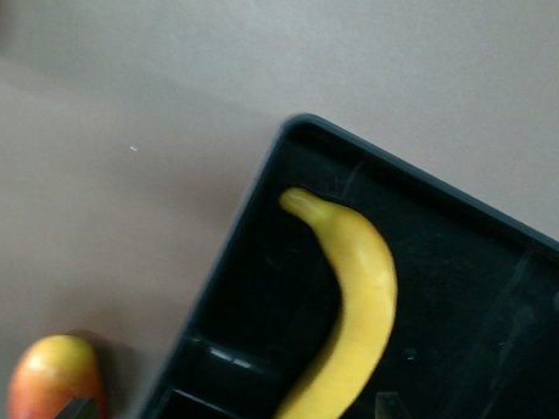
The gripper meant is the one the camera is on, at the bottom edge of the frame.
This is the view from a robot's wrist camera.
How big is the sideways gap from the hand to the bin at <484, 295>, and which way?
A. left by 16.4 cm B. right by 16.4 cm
B
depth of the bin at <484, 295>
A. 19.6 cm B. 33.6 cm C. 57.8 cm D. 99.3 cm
B
